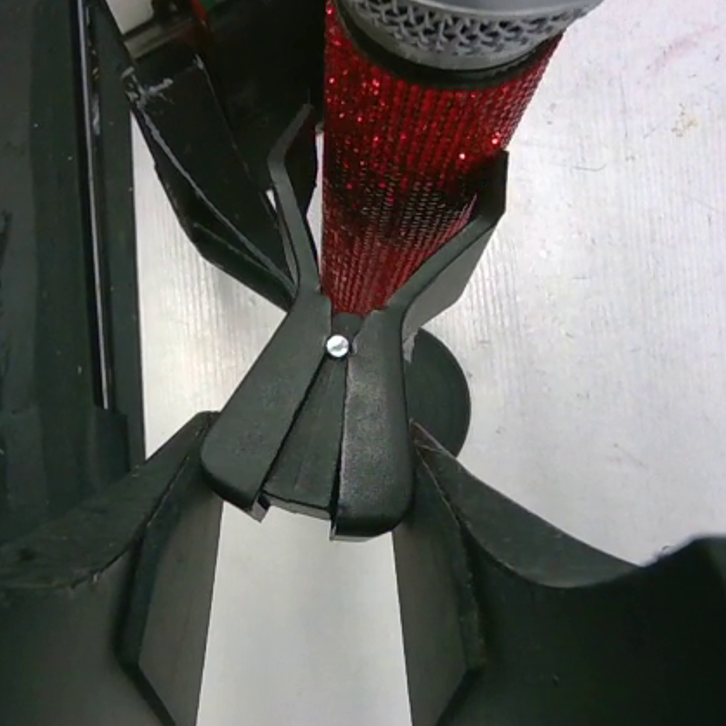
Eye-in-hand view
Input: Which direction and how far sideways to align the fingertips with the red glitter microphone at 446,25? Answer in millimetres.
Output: 20 mm to the right.
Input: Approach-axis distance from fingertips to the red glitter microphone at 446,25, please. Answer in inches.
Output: About 0.5 in, forward only.
